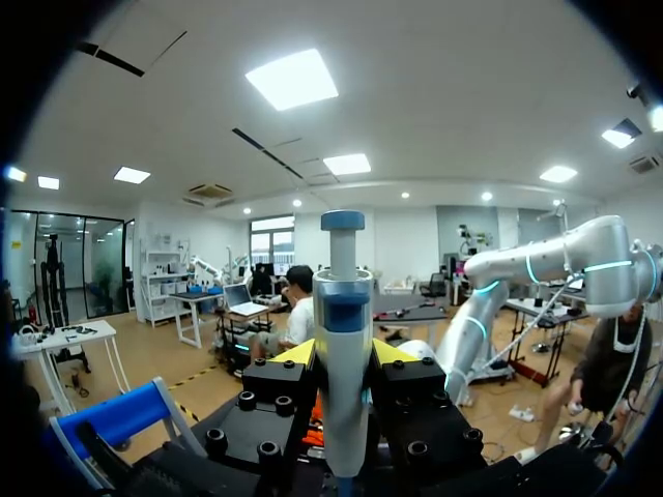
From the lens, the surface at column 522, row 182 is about 2.99 meters away.
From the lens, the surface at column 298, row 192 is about 3.98 meters away.
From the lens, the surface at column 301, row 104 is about 1.63 meters away.
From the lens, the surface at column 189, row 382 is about 1.59 meters away.
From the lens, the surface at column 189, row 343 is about 2.52 meters away.
